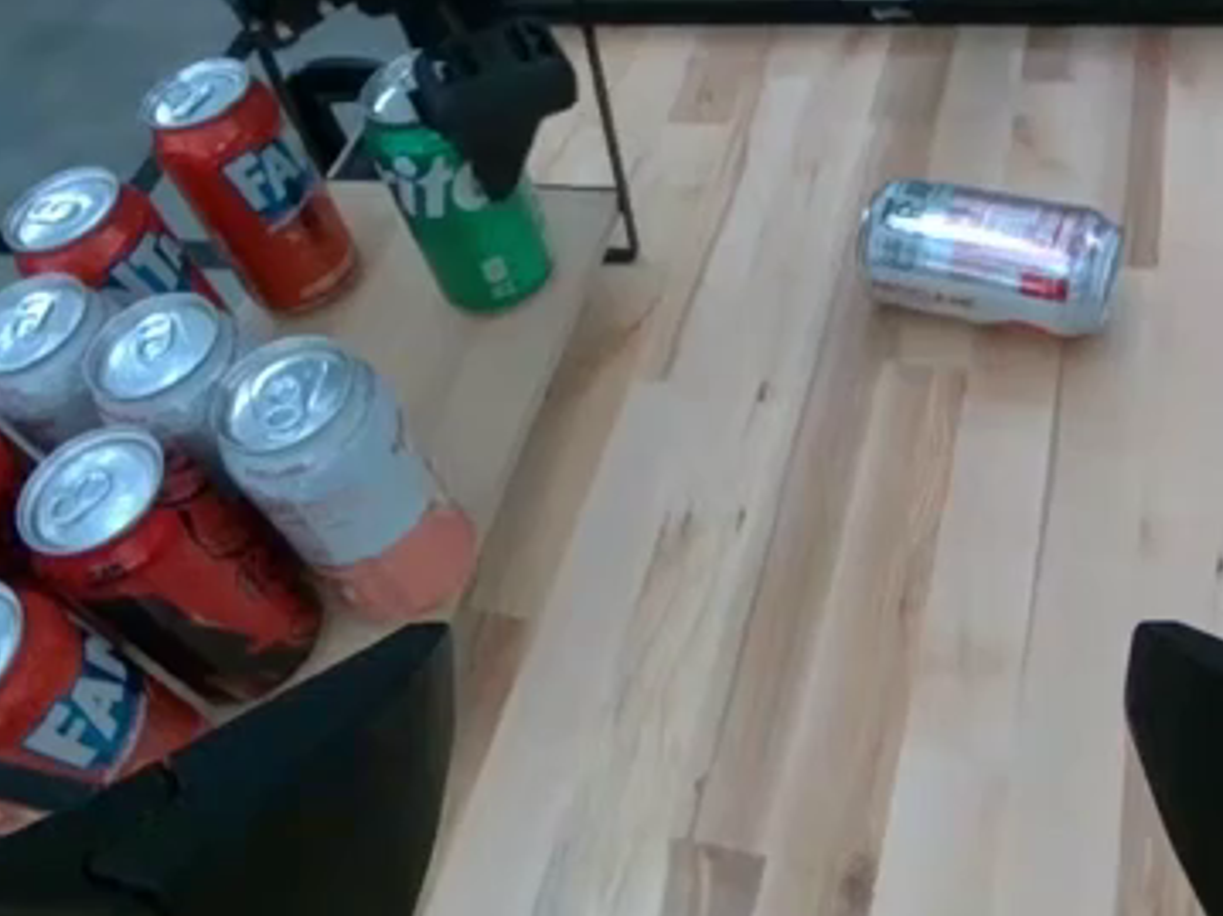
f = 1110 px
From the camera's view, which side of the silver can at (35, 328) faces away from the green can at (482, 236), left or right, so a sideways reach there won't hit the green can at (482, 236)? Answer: Left
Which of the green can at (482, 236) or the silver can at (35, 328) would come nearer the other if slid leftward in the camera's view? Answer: The green can
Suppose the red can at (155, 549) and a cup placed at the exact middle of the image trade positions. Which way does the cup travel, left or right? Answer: Left
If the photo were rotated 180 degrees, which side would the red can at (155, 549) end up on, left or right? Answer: Right
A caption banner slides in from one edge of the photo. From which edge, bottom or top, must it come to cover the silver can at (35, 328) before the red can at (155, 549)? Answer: Top
